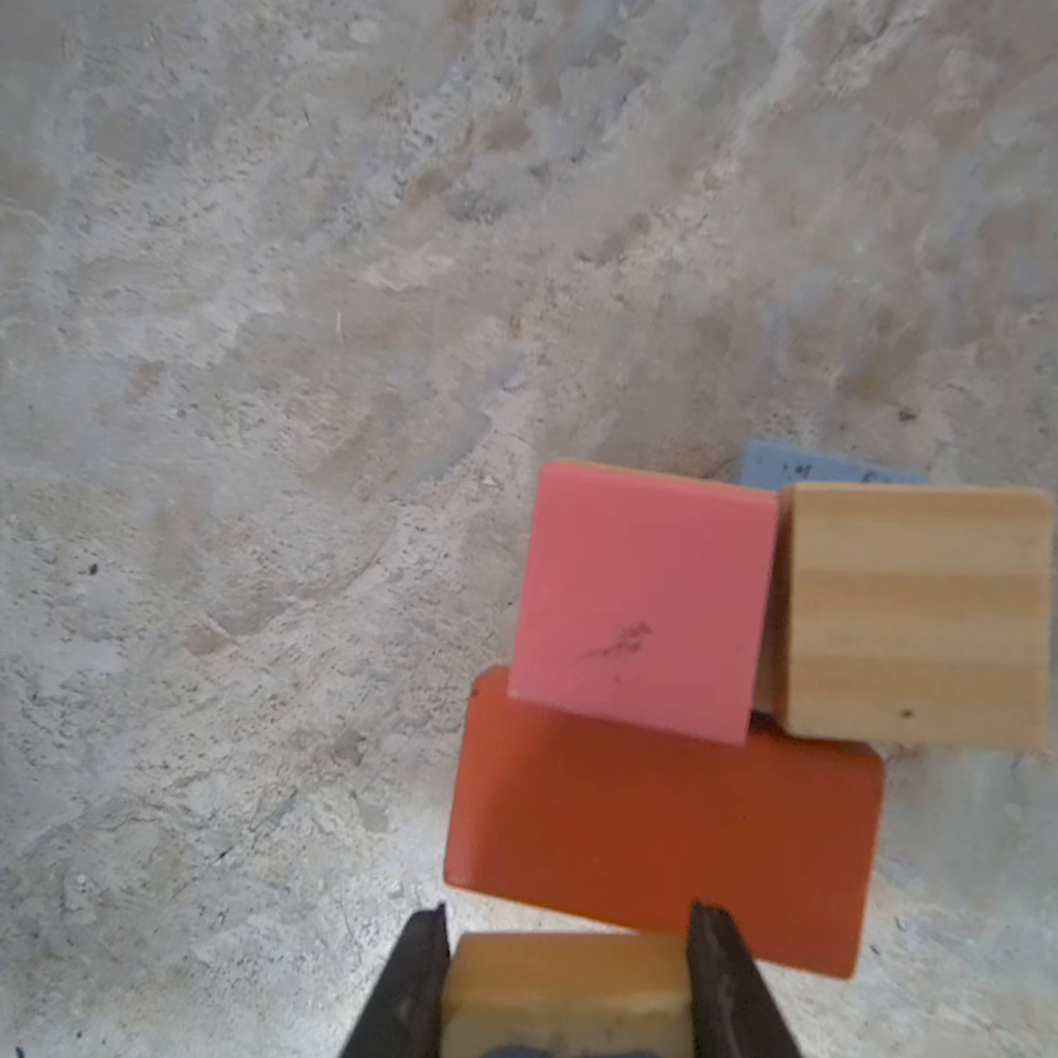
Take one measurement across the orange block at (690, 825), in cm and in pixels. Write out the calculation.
Actual span ~ 5.9 cm
Opposite edges: (457, 775), (871, 865)
Span in pixels = sqrt((871 - 457)**2 + (865 - 775)**2) = 424 px
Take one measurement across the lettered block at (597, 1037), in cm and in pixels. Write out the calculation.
Actual span ~ 2.7 cm
Opposite edges: (441, 1037), (693, 1037)
Span in pixels = 693 - 441 = 252 px
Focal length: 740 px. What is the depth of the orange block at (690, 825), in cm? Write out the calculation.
Depth = focal length * actual span / span in pixels = 740 * 5.9 / 424 = 10.3 cm
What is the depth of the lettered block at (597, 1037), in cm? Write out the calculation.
Depth = focal length * actual span / span in pixels = 740 * 2.7 / 252 = 7.9 cm
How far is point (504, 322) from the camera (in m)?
0.14
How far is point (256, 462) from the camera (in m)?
0.14
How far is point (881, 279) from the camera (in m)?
0.13
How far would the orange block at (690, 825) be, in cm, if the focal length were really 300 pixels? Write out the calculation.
Depth = focal length * actual span / span in pixels = 300 * 5.9 / 424 = 4.2 cm
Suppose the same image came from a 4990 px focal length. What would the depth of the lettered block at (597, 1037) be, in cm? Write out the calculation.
Depth = focal length * actual span / span in pixels = 4990 * 2.7 / 252 = 53.5 cm
